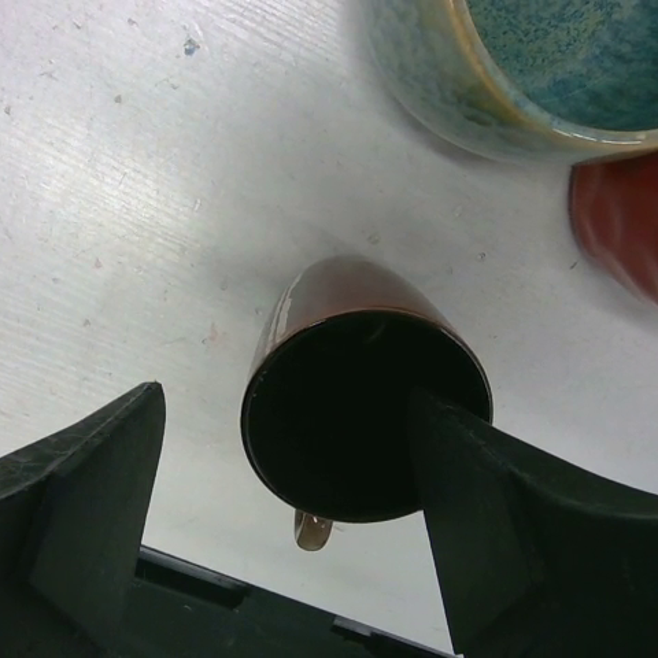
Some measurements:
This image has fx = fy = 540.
right or left: where does the glossy brown mug at pixel column 351, row 339 have to go to get to the red mug at pixel column 653, row 215? -> Right.
Does the red mug at pixel column 653, row 215 have to move farther from or closer to the camera to get to the glossy brown mug at pixel column 351, row 339? -> Farther.
Vertically in the frame, which direction is the red mug at pixel column 653, row 215 from the glossy brown mug at pixel column 351, row 339: down or up? -> Up.
